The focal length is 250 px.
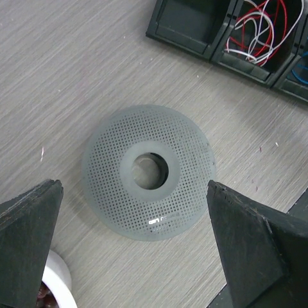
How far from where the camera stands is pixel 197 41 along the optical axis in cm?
43.4

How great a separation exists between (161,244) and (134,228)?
0.299 ft

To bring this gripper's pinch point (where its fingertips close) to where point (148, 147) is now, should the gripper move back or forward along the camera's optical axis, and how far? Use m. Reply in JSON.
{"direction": "forward", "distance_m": 0.224}

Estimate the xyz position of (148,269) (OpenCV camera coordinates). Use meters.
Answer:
(-0.009, 0.190, 0.411)

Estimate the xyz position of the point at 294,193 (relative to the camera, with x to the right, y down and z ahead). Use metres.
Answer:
(0.257, 0.073, 0.474)

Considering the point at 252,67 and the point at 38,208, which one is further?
the point at 252,67

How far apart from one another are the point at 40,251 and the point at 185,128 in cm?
29.9

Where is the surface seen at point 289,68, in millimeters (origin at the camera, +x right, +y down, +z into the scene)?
(226, -143, 434)

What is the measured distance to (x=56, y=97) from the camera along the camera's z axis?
1.387 feet

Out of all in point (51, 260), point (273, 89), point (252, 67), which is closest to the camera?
point (51, 260)

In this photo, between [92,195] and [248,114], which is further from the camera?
[248,114]

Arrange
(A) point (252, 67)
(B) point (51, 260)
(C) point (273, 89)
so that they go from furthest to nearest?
(C) point (273, 89) > (A) point (252, 67) > (B) point (51, 260)

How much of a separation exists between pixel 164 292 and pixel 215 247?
0.373ft

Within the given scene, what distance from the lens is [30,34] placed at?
430mm

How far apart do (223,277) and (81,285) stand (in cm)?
23.6

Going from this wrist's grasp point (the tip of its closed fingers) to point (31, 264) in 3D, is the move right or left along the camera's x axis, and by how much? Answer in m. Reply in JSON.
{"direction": "left", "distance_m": 0.041}

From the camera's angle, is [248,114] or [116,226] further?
[248,114]

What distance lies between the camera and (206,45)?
43.5 cm

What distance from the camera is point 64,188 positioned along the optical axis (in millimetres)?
405

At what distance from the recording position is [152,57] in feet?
1.517

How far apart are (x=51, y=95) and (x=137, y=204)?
238 mm

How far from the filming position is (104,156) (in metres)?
0.359

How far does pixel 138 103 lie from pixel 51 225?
1.121ft

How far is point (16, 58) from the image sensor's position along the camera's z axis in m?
0.420

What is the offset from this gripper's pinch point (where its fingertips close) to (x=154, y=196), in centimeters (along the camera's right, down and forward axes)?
(1.3, 4.2, 21.5)

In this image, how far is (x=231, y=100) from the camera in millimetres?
478

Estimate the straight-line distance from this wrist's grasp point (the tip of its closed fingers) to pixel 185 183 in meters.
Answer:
0.239
